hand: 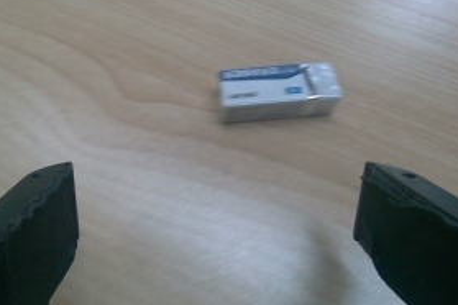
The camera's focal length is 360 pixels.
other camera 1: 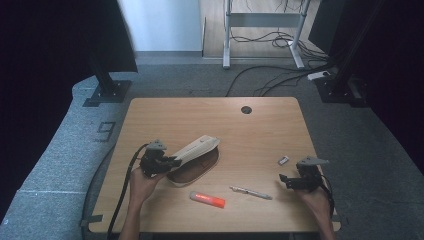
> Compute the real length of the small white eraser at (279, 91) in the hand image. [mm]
43
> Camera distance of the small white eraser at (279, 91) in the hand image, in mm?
128
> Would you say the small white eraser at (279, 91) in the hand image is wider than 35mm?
nope
